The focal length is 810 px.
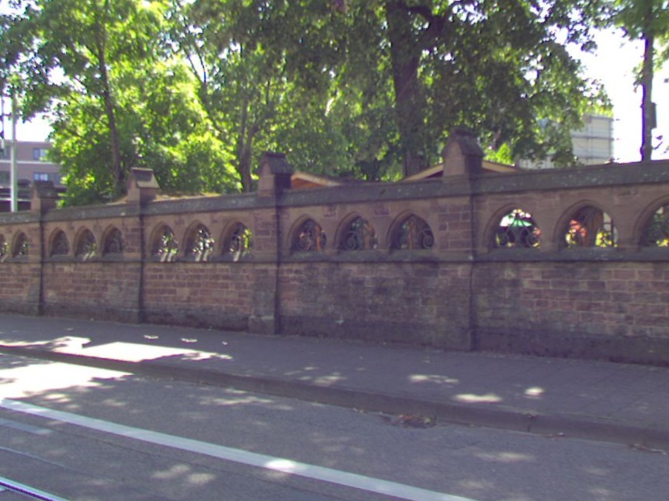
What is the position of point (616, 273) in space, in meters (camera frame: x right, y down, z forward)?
(3.24, 0.26, 9.29)

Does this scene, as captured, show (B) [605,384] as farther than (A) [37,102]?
No

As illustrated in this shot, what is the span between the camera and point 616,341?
30.4ft

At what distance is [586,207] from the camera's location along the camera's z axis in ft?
31.8

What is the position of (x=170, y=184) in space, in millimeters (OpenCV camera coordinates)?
(-4111, -1612, 20165)

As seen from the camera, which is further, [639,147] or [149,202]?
[149,202]

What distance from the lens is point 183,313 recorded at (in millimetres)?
14155

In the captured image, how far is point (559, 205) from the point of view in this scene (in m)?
9.76

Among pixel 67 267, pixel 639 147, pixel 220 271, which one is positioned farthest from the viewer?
pixel 67 267

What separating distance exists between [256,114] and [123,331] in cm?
2295

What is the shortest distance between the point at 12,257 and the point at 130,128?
5033 mm

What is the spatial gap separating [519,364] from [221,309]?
5710 mm

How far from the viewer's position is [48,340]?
1397 centimetres

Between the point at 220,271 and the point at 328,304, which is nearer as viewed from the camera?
the point at 328,304

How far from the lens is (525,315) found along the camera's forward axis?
1002cm

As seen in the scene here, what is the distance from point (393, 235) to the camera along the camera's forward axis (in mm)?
11444

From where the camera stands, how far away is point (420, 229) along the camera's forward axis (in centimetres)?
1122

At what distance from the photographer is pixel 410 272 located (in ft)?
36.4

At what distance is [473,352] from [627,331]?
1.95 metres

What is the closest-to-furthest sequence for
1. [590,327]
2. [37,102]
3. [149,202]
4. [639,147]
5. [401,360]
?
[590,327] → [401,360] → [639,147] → [149,202] → [37,102]

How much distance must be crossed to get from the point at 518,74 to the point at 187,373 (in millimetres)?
9222

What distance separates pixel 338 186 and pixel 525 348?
381 centimetres

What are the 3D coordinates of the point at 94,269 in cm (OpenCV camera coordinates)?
(-473, 35, 1586)
